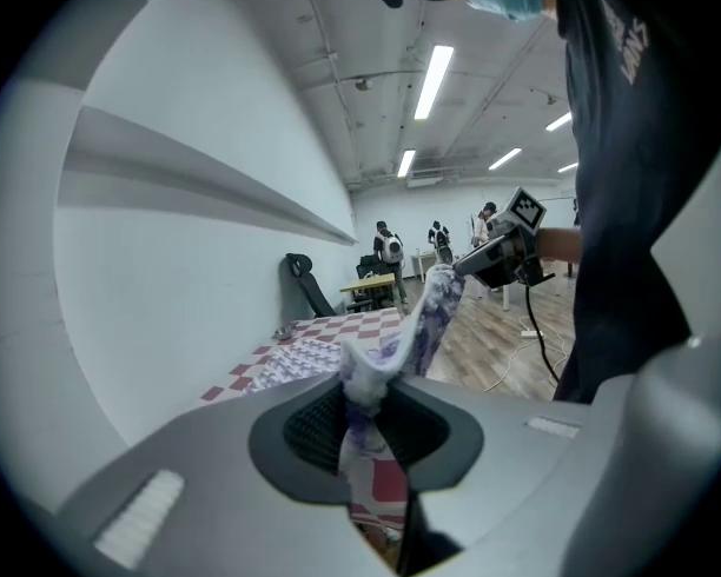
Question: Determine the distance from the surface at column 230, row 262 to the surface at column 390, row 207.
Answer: Between the surface at column 230, row 262 and the surface at column 390, row 207, the distance is 534.7 centimetres.

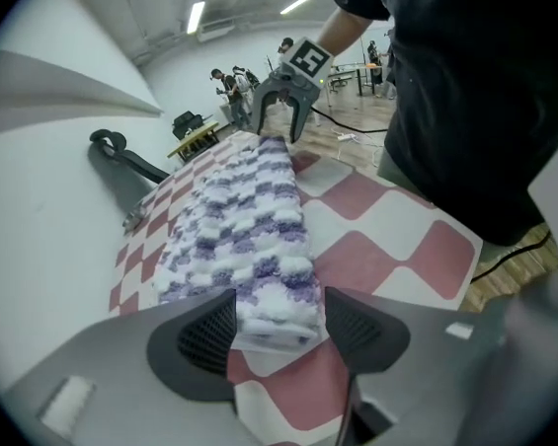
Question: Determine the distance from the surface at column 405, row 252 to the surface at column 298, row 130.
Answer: Between the surface at column 405, row 252 and the surface at column 298, row 130, the distance is 28.4 centimetres.

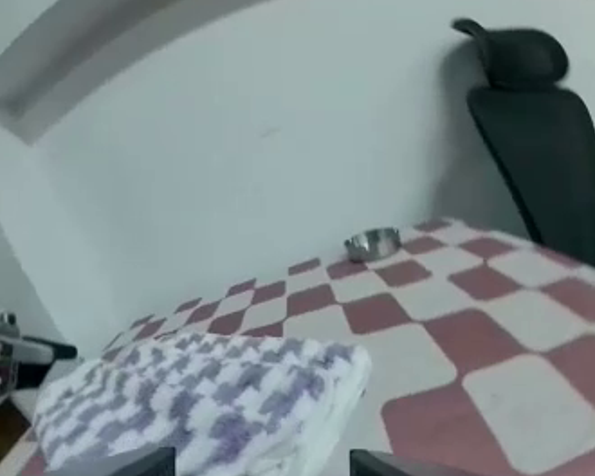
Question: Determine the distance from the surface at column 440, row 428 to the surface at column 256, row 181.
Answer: Between the surface at column 440, row 428 and the surface at column 256, row 181, the distance is 63.0 centimetres.

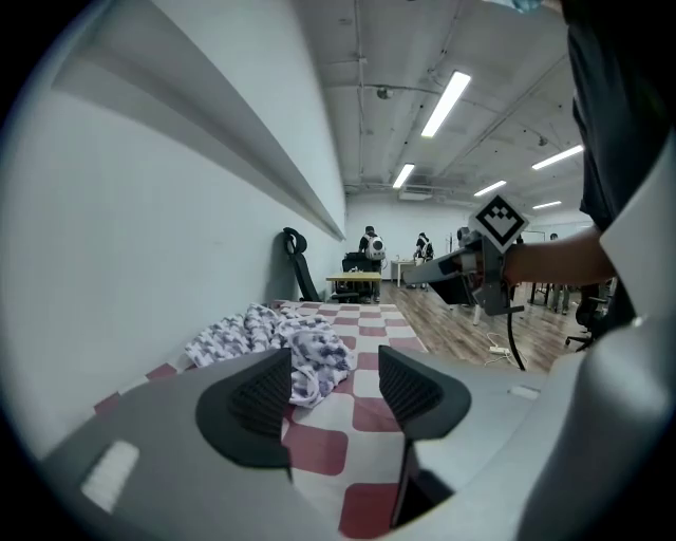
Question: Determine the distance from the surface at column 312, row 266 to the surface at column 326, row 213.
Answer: Between the surface at column 312, row 266 and the surface at column 326, row 213, the distance is 71.9 centimetres.

